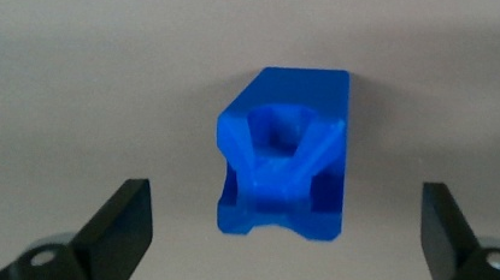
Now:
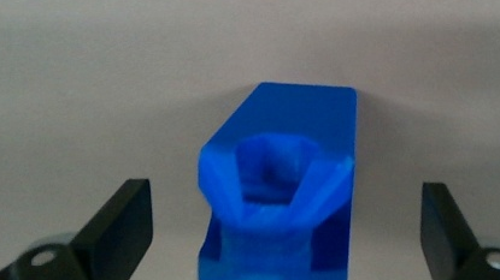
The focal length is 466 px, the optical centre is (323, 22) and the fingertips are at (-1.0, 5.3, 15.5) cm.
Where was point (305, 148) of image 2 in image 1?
[305, 114]
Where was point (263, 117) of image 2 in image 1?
[269, 91]
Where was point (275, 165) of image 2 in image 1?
[279, 131]
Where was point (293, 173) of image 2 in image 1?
[295, 137]
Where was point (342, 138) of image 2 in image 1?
[336, 107]
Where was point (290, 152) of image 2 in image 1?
[293, 119]
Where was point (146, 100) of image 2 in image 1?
[162, 85]
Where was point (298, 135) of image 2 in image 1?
[299, 105]
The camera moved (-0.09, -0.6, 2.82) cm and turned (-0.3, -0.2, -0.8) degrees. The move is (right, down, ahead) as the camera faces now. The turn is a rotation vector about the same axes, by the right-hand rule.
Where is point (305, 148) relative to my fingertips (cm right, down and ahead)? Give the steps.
Same point in image 1: (305, 114)
Lens distortion: small
Corrected for the turn = (305, 114) rotated by (0.3, 0.2, 0.8) degrees = (305, 111)
Disparity in y = 111 - 148 = -37 px
Pixels from centre = 111 - 22 = 89 px
Depth = (focal length × move down - pixels from centre × move ahead) / disparity = (466 × (-0.6) - 89 × 2.82) / (-37) = (-279.6 - 250.98) / (-37) = -530.58 / (-37) = 14.3 cm
Right of the camera = (x - centre x) × depth / focal length = (305 - 323) × 14.3 / 466 = -0.6 cm
Down from the camera = (y - centre y) × depth / focal length = (148 - 22) × 14.3 / 466 = 3.9 cm
Offset = (right, down, depth) - fingertips = (-0.6, 3.9, 14.3) - (-1.0, 5.3, 15.5) = (0.4, -1.4, -1.2) cm
Would the fingertips close on that exact spot? maybe
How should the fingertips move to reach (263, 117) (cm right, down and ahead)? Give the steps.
Same point in image 1: (269, 91)
Lens distortion: small
Corrected for the turn = (269, 91) rotated by (0.3, 0.2, 0.8) degrees = (270, 88)
Disparity in y = 88 - 117 = -29 px
Pixels from centre = 88 - 22 = 66 px
Depth = (focal length × move down - pixels from centre × move ahead) / disparity = (466 × (-0.6) - 66 × 2.82) / (-29) = (-279.6 - 186.12) / (-29) = -465.72 / (-29) = 16.1 cm
Right of the camera = (x - centre x) × depth / focal length = (263 - 323) × 16.1 / 466 = -2.1 cm
Down from the camera = (y - centre y) × depth / focal length = (117 - 22) × 16.1 / 466 = 3.3 cm
Offset = (right, down, depth) - fingertips = (-2.1, 3.3, 16.1) - (-1.0, 5.3, 15.5) = (-1.1, -2.0, 0.6) cm
Would the fingertips close on that exact spot? no
